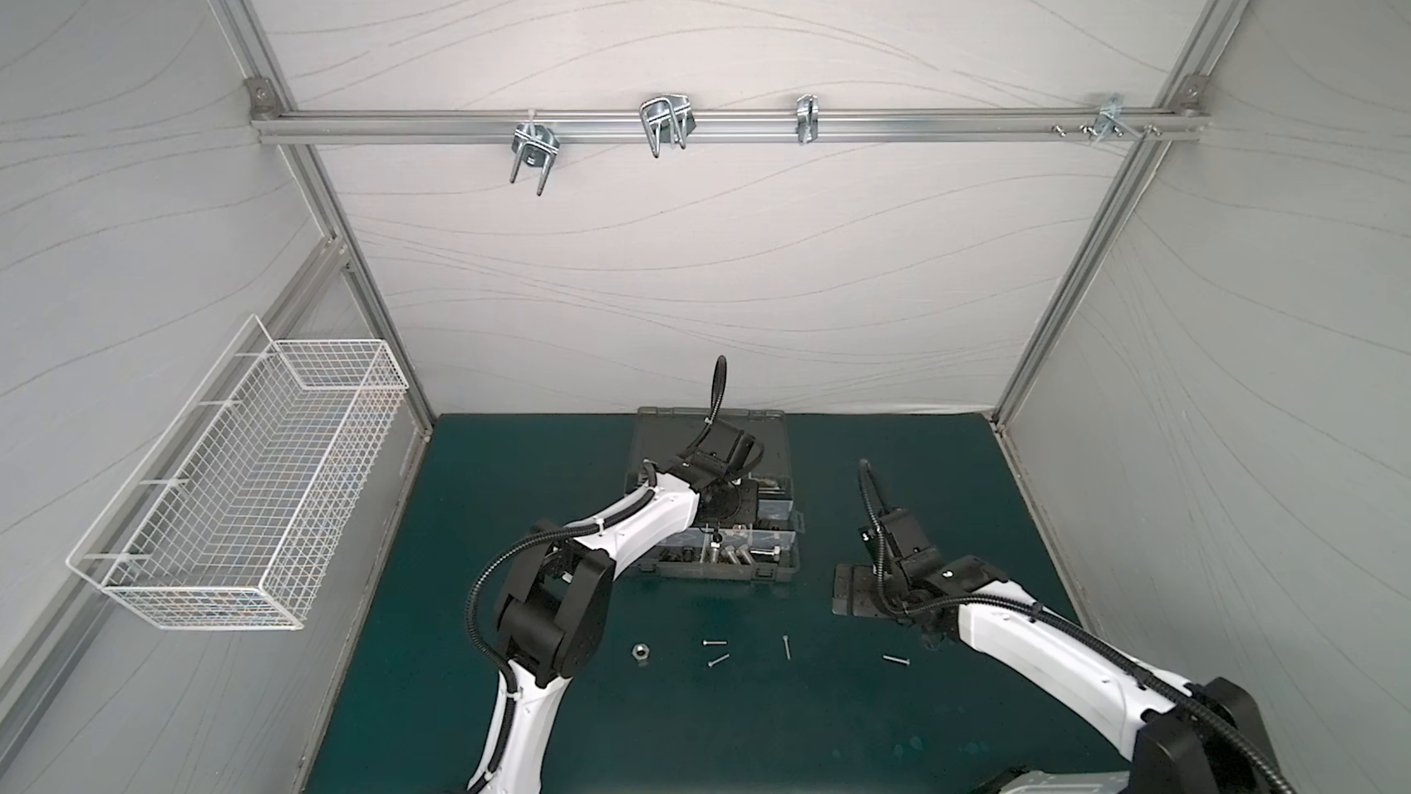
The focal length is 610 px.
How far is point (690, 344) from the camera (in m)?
1.149
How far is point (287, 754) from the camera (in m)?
0.840
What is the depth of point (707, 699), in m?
0.893
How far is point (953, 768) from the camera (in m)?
0.823
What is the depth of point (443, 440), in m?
1.213
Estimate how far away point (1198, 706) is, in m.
0.430
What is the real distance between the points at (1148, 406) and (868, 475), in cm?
47.9
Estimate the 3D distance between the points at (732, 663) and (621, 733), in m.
0.188
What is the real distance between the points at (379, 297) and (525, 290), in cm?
25.2
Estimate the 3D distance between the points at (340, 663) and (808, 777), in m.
0.737
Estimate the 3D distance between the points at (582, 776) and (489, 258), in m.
0.807
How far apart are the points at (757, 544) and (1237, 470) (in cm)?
63.7
